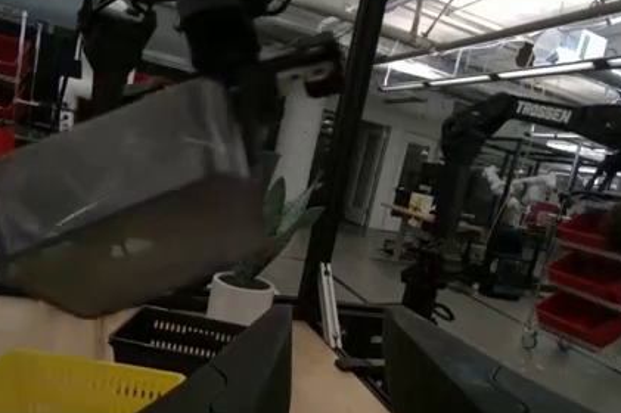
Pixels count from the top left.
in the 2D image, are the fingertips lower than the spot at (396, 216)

Yes.

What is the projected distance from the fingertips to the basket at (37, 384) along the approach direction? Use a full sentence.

Ignoring sideways offset, the basket at (37, 384) is ahead of the fingertips along the gripper's pointing direction by 22.2 cm.

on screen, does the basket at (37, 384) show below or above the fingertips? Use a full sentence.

The basket at (37, 384) appears below the fingertips in the frame.

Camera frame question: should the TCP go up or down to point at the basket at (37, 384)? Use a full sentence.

In the wrist camera frame, the gripper points at the basket at (37, 384) by going down.

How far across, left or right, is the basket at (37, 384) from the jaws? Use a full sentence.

The left/right displacement of the basket at (37, 384) relative to the tool tip is 22.2 cm left.

